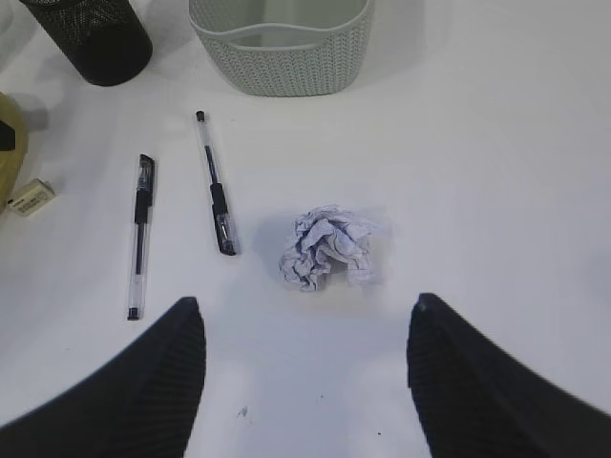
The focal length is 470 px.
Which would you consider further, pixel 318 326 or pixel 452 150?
pixel 452 150

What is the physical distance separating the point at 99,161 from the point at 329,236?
24.3cm

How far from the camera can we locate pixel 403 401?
1.049 ft

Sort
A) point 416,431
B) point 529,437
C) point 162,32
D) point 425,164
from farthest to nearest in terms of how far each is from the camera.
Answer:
point 162,32 → point 425,164 → point 416,431 → point 529,437

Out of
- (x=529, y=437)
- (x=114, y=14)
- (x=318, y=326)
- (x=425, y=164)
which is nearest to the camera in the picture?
(x=529, y=437)

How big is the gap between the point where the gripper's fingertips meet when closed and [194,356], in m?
0.029

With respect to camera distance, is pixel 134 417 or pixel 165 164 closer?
pixel 134 417

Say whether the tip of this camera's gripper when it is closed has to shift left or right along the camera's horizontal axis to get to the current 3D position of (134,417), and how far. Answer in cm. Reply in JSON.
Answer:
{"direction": "left", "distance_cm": 2.6}

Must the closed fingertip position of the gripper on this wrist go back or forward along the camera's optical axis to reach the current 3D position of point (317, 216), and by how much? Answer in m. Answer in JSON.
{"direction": "forward", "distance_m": 0.217}

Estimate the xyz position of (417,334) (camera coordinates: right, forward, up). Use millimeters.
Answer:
(25, 109, -29)

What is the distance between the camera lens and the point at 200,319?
0.373ft

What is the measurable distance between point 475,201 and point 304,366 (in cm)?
18.4

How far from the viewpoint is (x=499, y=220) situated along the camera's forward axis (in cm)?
36.3

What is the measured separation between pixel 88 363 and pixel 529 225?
1.154ft

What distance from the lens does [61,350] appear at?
36.7 centimetres

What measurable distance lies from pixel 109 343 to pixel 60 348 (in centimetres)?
4.0

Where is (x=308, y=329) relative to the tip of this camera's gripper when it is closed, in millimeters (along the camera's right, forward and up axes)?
(2, 227, -63)

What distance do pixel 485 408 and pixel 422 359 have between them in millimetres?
32

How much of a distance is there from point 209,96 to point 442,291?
0.278 meters

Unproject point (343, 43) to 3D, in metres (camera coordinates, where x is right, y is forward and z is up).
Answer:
(0.028, 0.364, 0.130)

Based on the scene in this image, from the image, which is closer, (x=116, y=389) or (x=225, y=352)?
(x=116, y=389)

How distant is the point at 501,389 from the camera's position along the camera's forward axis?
0.075m

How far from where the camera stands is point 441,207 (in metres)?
0.374

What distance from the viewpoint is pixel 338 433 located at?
317 millimetres

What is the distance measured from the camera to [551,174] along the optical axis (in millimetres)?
373

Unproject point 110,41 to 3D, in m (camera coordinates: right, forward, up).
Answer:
(-0.184, 0.440, 0.158)

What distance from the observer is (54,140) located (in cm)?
45.5
